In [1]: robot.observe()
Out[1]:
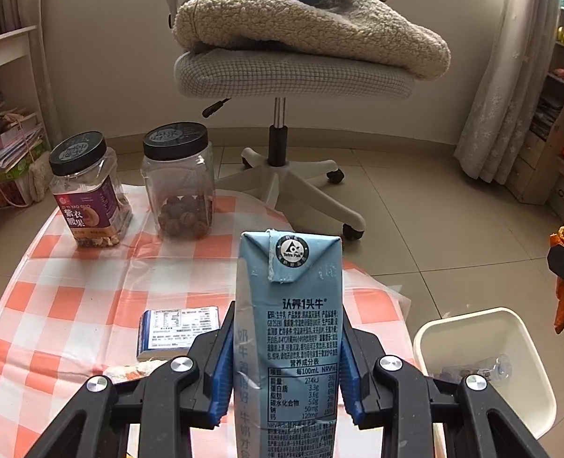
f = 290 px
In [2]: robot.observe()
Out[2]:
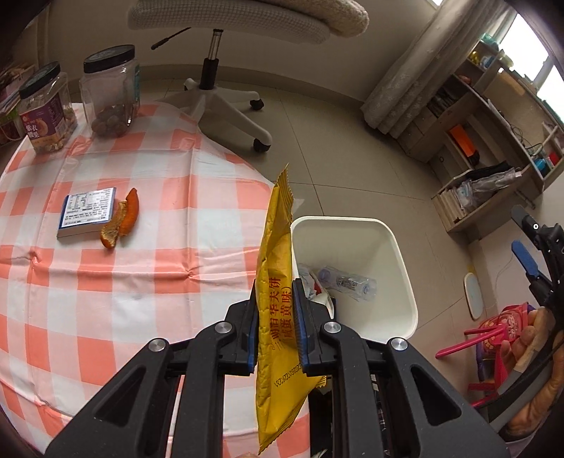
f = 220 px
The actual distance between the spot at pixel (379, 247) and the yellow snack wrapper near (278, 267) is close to 0.345 m.
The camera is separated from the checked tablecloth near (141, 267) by 0.216 m.
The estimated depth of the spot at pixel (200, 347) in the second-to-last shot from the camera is 0.087 m.
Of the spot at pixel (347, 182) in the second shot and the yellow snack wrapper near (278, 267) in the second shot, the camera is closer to the yellow snack wrapper near (278, 267) in the second shot.
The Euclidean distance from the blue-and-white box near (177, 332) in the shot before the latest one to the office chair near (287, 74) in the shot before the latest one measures 0.392 m.
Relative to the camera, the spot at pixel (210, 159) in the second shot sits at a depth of 0.317 m.
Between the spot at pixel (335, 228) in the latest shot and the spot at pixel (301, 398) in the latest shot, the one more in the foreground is the spot at pixel (301, 398) in the latest shot.
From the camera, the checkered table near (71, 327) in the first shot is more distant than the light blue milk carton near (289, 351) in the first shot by 0.214 m.
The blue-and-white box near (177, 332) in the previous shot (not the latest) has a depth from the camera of 0.301 m.
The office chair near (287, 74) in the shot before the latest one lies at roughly 0.403 m from the camera.
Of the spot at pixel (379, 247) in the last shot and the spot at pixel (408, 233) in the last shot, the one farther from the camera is the spot at pixel (408, 233) in the last shot.
